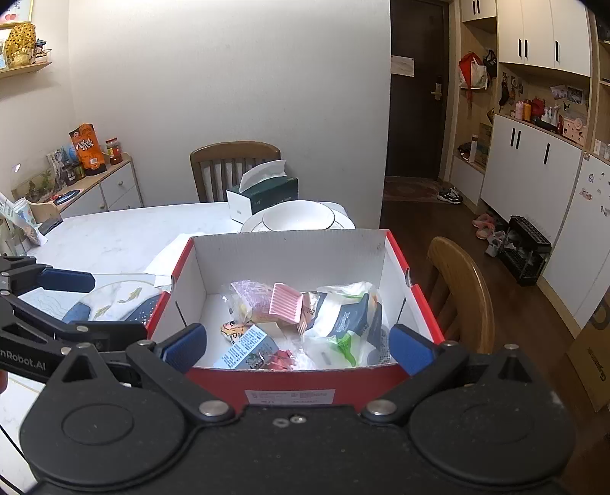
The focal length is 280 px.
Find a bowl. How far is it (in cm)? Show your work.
Location: (291, 215)
Edges: (262, 216), (334, 214)
Apparent span = √((334 − 262)² + (216 − 214)²) = 72 px
Actual span ≈ 11.6 cm
Depth = focal length × actual span ÷ apparent span = 280 × 11.6 ÷ 72 = 45.1 cm
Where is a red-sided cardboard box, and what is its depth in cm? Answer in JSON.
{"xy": [310, 260], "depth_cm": 39.8}
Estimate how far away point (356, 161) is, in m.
1.268
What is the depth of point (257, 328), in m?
0.306
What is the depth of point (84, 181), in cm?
99.2
